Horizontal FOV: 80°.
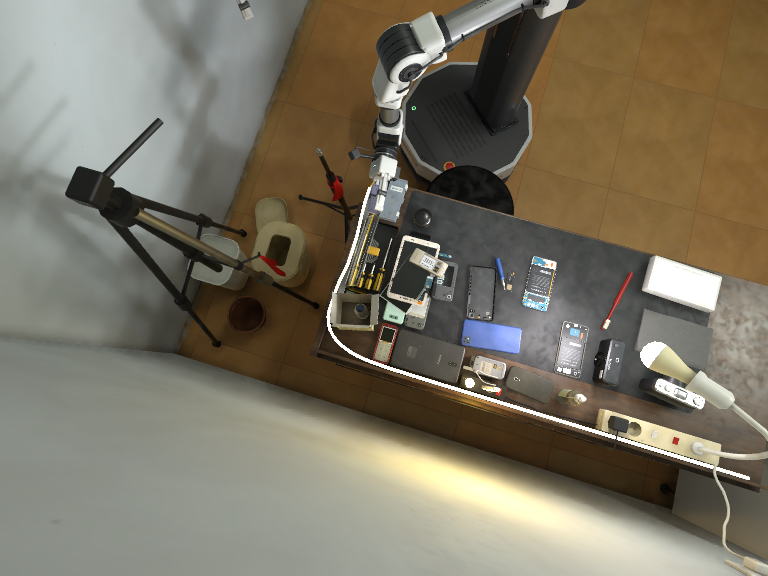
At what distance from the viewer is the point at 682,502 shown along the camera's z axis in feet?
5.578

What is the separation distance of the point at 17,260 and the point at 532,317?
1327 millimetres

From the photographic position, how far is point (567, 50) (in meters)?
2.283

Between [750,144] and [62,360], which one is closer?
[62,360]

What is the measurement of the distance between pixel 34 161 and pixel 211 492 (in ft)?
3.257

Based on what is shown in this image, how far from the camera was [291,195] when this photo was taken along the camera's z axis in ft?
7.108

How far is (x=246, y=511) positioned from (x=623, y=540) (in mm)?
857

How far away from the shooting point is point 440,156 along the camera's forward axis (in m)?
1.917

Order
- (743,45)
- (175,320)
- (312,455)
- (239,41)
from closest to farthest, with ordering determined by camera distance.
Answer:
(312,455) < (239,41) < (175,320) < (743,45)

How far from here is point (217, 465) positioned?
64.0 centimetres

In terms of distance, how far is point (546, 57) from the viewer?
2.277 meters

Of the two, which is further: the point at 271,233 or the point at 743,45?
the point at 743,45

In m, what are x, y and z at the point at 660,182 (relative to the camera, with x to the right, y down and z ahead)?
(1.290, -0.492, 2.145)

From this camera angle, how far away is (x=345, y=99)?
2.255 m

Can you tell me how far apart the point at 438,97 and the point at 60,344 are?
164.7cm

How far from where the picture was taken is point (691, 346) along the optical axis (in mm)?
1256

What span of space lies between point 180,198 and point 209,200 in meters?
0.223

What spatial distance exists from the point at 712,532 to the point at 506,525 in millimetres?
1200

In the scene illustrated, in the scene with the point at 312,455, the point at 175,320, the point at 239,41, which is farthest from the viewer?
the point at 175,320

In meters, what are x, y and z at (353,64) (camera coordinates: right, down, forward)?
(-0.152, -1.113, 2.290)

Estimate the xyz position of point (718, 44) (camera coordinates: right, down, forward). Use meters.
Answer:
(1.654, -1.204, 2.274)

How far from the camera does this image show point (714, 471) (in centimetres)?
116.2

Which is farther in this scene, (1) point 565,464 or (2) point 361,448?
(1) point 565,464
